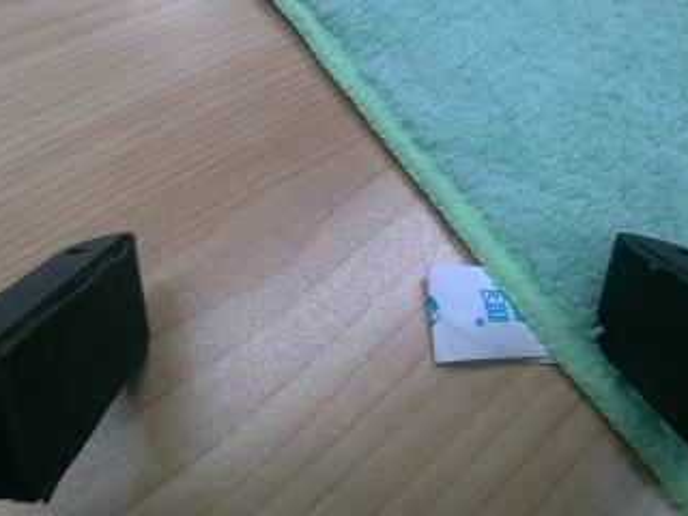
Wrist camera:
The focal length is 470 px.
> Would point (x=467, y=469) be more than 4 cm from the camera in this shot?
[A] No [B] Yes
B
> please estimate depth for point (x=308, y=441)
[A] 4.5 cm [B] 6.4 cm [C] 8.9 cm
C
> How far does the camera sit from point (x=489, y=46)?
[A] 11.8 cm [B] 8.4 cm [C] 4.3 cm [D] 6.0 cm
A
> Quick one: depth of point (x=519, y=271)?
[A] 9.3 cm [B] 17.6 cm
A
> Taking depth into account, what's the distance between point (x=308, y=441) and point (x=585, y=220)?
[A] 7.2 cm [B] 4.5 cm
A
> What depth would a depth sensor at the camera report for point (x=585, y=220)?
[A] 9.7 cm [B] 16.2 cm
A
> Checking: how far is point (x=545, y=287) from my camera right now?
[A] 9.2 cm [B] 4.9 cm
A
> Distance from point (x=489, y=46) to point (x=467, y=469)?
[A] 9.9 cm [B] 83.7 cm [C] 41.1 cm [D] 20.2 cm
A
